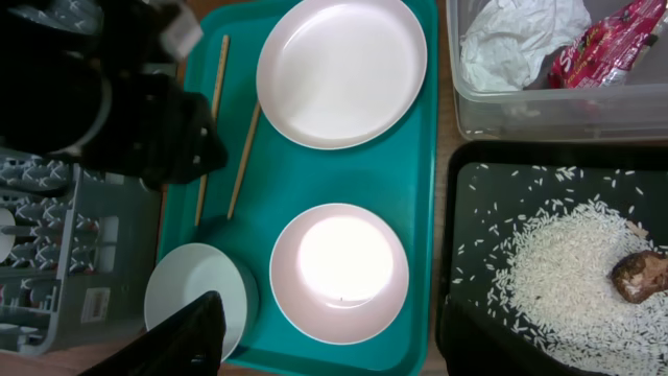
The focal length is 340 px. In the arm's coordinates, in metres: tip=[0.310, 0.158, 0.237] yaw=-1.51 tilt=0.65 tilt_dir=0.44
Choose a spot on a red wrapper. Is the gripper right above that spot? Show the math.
Red wrapper: at (595, 63)
Going straight down, the gripper lands at: (398, 265)
Gap right in the image ≈ 0.172 m
Gap up in the image ≈ 0.174 m
Image right, in the arm's axes = (cos(yaw), sin(yaw)) = (cos(-1.51), sin(-1.51)) = (0.061, -0.998)
Image up, in the arm's axes = (-sin(yaw), cos(yaw)) = (0.998, 0.061)
Move = gap right * image right + gap up * image up = 0.172 * (0.061, -0.998) + 0.174 * (0.998, 0.061) = (0.184, -0.161) m
Goal = tip + move = (0.310, 0.158) + (0.184, -0.161) = (0.494, -0.003) m
Distance to move = sqrt(0.184^2 + (-0.161)^2) = 0.244 m
Lined up (within 0.02 m)? 0.244 >= 0.02, so no
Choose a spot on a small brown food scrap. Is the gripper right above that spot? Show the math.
Small brown food scrap: at (639, 276)
Going straight down, the gripper lands at: (398, 265)
Gap right in the image ≈ 0.180 m
Gap up in the image ≈ -0.004 m
Image right, in the arm's axes = (cos(yaw), sin(yaw)) = (cos(-1.51), sin(-1.51)) = (0.061, -0.998)
Image up, in the arm's axes = (-sin(yaw), cos(yaw)) = (0.998, 0.061)
Move = gap right * image right + gap up * image up = 0.180 * (0.061, -0.998) + (-0.004) * (0.998, 0.061) = (0.007, -0.180) m
Goal = tip + move = (0.310, 0.158) + (0.007, -0.180) = (0.317, -0.022) m
Distance to move = sqrt(0.007^2 + (-0.180)^2) = 0.180 m
Lined up (within 0.02 m)? 0.180 >= 0.02, so no
